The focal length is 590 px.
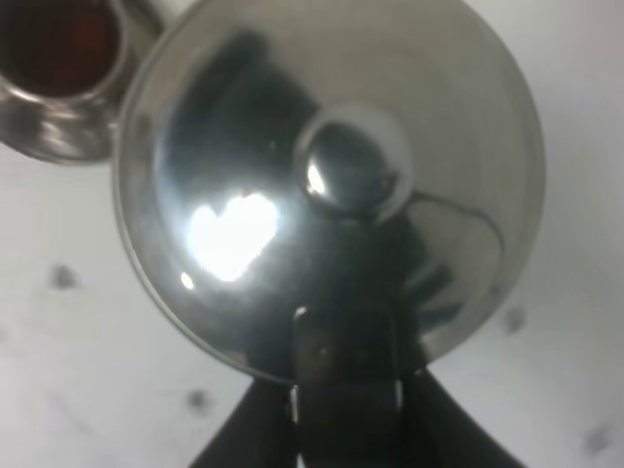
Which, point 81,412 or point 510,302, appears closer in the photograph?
point 81,412

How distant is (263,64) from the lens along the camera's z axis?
125mm

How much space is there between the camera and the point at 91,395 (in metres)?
0.272

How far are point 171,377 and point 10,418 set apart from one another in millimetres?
71

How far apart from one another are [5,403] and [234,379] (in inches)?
3.98

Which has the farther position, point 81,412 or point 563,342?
point 563,342

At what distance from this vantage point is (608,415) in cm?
30.7

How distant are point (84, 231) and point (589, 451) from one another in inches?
10.67

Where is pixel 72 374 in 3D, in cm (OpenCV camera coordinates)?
(-11.0, 6.3, 27.1)

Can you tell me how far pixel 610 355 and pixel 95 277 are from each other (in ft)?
0.852

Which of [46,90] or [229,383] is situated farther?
[229,383]

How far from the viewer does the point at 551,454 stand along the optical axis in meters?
0.301

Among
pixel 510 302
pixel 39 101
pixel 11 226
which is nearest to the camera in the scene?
pixel 39 101

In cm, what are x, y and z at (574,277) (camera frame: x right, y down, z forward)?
(13.5, 2.2, 31.1)

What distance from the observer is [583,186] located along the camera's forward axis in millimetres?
316

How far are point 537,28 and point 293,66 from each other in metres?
0.243

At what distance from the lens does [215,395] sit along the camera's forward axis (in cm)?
28.0

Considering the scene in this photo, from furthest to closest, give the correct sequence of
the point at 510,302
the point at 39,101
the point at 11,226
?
the point at 510,302 → the point at 11,226 → the point at 39,101

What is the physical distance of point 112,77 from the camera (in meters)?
0.250

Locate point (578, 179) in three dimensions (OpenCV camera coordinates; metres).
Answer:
(0.139, -0.029, 0.316)

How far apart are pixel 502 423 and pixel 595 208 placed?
0.122m

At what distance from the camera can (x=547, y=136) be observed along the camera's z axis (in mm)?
316

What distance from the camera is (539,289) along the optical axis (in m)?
0.307
